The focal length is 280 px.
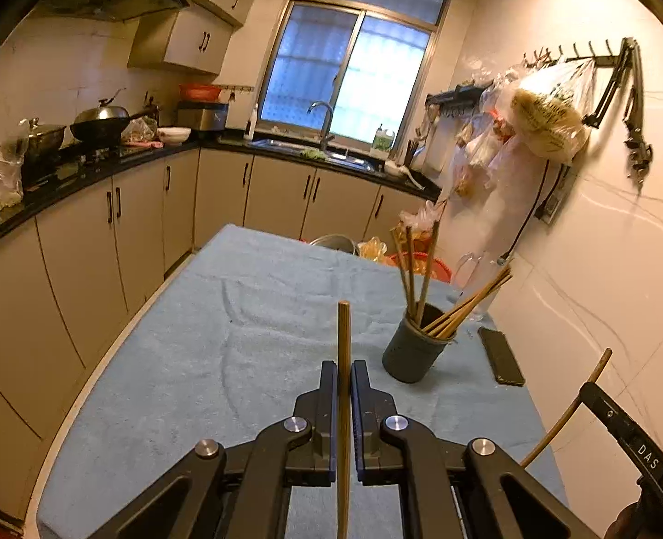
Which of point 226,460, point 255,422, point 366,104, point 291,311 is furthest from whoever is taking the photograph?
point 366,104

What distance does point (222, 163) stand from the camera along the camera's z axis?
1.473 metres

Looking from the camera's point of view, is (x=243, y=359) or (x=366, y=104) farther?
(x=366, y=104)

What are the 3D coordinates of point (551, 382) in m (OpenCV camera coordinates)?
(0.508, 0.246, 0.462)

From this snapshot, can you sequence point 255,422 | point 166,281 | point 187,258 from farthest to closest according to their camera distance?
point 187,258 > point 166,281 > point 255,422

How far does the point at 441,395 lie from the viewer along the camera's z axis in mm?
378

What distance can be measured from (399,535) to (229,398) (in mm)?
248

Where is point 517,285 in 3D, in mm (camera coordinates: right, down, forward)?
(544, 34, 702)

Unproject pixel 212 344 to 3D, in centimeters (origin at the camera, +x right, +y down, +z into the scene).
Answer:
(-16.3, 9.9, 35.2)

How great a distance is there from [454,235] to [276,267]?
0.942 metres

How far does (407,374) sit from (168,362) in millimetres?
330

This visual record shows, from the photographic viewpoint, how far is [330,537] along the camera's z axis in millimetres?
175

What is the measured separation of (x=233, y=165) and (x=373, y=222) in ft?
2.867

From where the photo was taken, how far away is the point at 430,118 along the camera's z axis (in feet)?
5.376

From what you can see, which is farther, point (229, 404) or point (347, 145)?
point (347, 145)

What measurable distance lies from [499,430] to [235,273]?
0.533m

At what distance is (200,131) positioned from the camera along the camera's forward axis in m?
1.347

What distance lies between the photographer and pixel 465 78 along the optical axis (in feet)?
4.472

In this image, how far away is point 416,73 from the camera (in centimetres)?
169.9

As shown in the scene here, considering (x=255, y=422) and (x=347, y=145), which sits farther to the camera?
(x=347, y=145)

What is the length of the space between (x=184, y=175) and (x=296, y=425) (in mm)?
1624

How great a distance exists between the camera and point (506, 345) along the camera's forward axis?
0.523 metres

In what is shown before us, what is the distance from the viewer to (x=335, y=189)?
1530 mm
